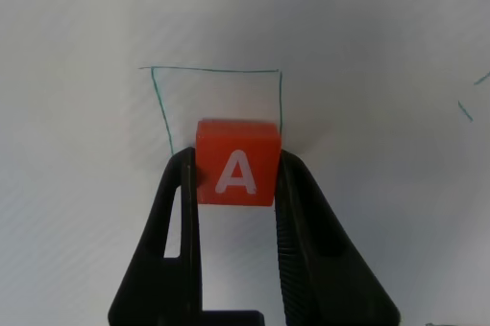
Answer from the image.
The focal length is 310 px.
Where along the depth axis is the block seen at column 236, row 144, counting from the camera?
106 millimetres.
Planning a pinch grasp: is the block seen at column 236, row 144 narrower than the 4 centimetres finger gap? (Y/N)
Y.
